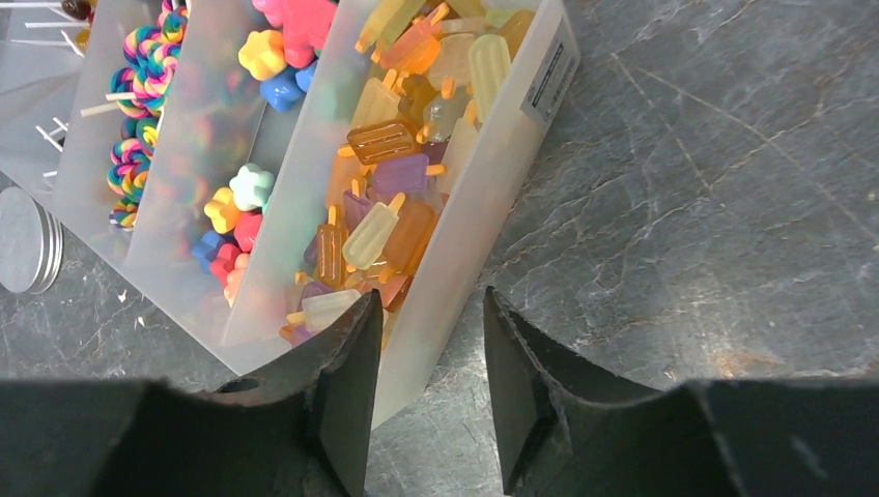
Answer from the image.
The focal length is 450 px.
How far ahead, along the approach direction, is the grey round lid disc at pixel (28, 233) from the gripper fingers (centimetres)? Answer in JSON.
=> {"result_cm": 13.8}
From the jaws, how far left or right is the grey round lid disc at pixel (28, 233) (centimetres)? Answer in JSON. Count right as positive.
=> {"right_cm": -30.4}
